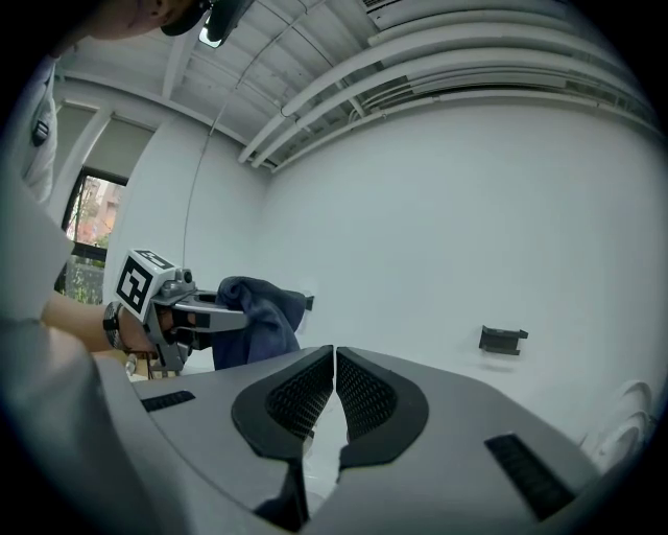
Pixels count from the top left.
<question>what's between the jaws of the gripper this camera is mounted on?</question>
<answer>nothing, they're empty</answer>
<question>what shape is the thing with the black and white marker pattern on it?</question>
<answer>a cube</answer>
<question>Depth-wise, which is further back, the spot at pixel x=251, y=350 or the spot at pixel x=456, y=157? Reply in plain English.</question>
<answer>In this photo, of the spot at pixel x=251, y=350 and the spot at pixel x=456, y=157, the more distant one is the spot at pixel x=456, y=157.</answer>
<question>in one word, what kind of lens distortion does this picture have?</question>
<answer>fisheye</answer>
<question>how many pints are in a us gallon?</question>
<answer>8 pints</answer>
<question>At what distance from the camera does the cloth @ x=261, y=313 appear, in cm? Reply in plain English.</question>
<answer>The camera is separated from the cloth @ x=261, y=313 by 18cm.</answer>
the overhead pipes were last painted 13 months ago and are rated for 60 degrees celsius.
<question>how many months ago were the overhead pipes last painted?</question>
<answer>they were last painted 13 months ago.</answer>
